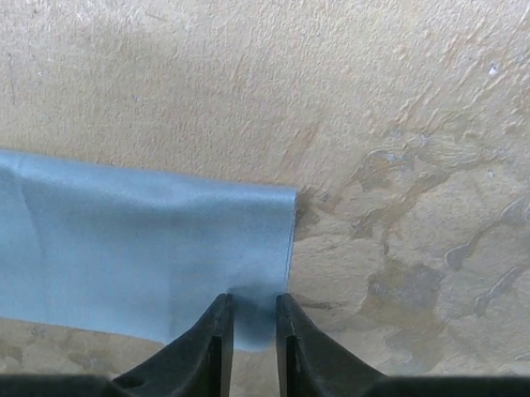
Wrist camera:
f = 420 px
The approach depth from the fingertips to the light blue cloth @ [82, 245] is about 1.6 cm.
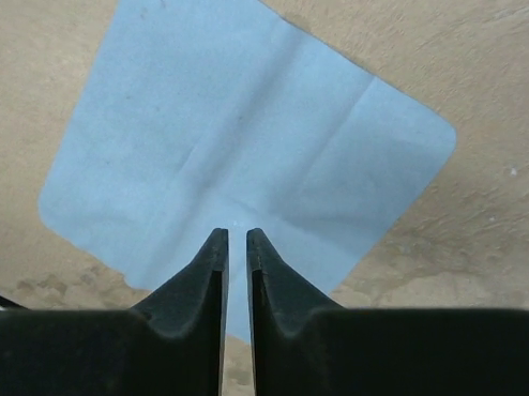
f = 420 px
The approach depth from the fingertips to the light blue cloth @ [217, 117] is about 4.2 cm.
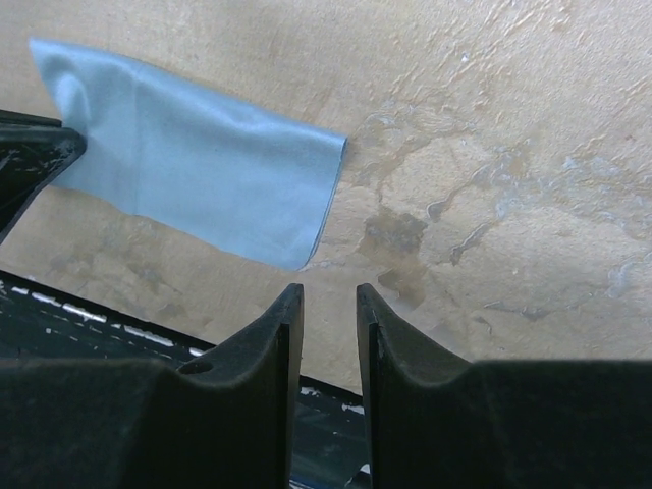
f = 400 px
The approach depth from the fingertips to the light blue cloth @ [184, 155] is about 6.0 cm.
